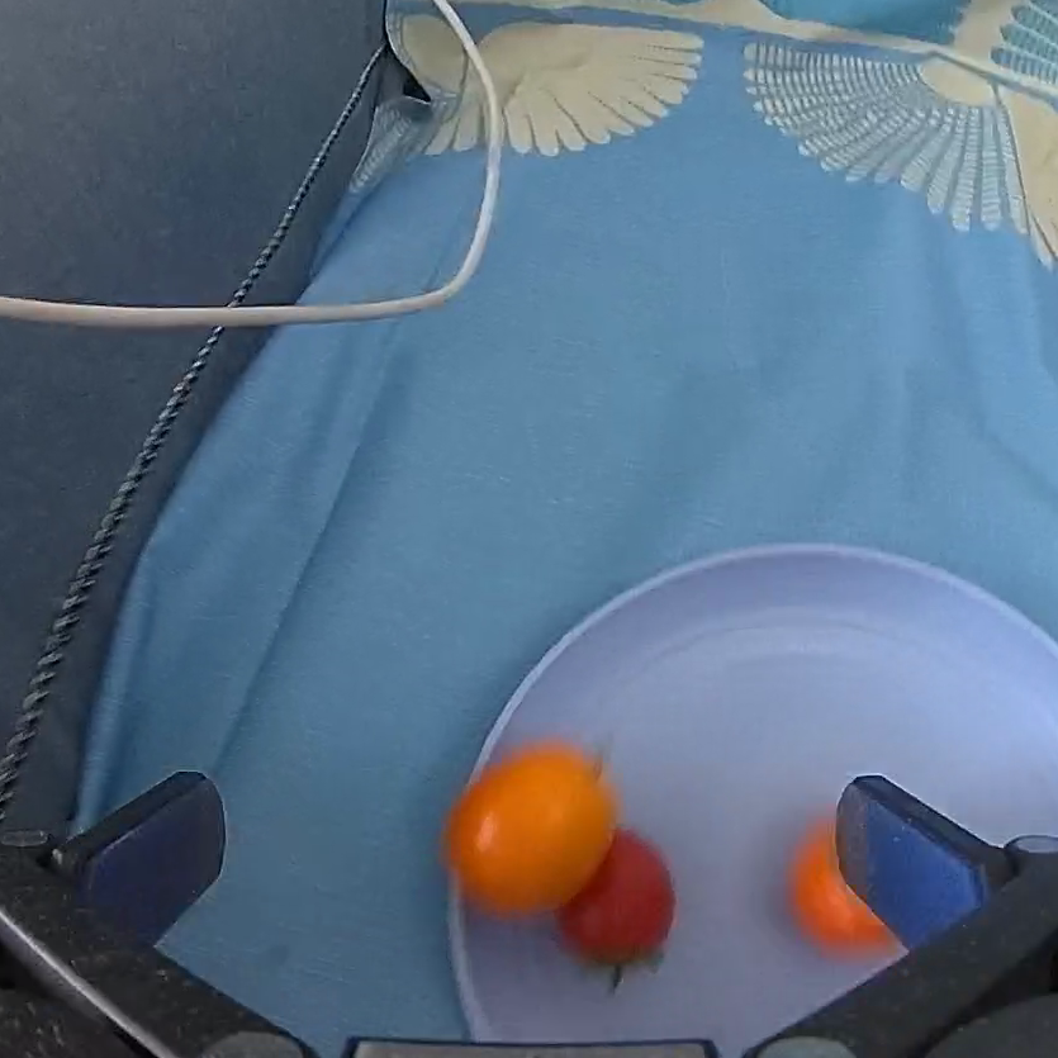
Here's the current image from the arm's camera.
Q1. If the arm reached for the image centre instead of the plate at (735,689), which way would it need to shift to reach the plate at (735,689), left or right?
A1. right

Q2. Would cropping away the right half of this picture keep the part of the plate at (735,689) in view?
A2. no

